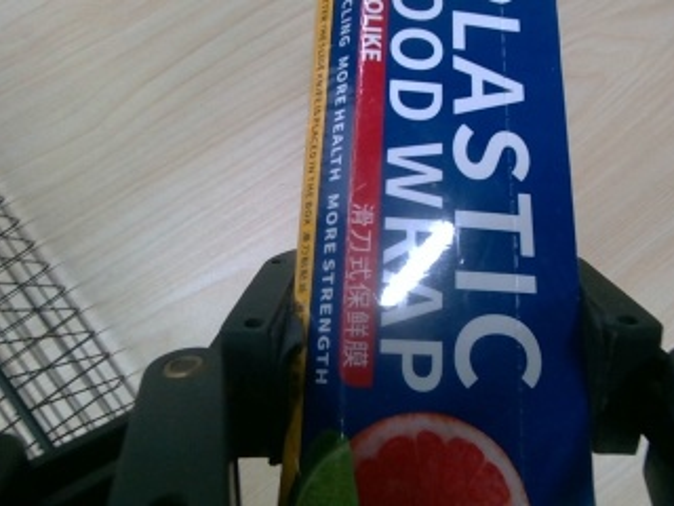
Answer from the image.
<question>Estimate the distance that separates the spot at (500, 95) and the spot at (316, 477). In cm, please.</question>
<answer>7.7 centimeters.</answer>
<question>What's the distance between the spot at (437, 53) and the spot at (243, 148)? In cm, please.</question>
<answer>16.8 centimeters.</answer>
<question>What depth would a depth sensor at the camera report for the spot at (500, 95)? In cm, please.</question>
<answer>8.9 centimeters.</answer>
<question>Report the point-to-point distance between the spot at (270, 85) and the spot at (498, 34). In cm, please.</question>
<answer>17.5 centimeters.</answer>
<question>When you look at this photo, can you tell me which of the two, the spot at (437, 53) or the spot at (220, 64), is positioned farther away from the camera that took it?</question>
<answer>The spot at (220, 64).</answer>
<question>How far does the spot at (316, 477) lie from the point of view of this shot? In cm, please.</question>
<answer>6.9 centimeters.</answer>
<question>Say whether the spot at (270, 85) is located less than 12 centimeters from the camera that shot this. True or false?</question>
<answer>False.</answer>
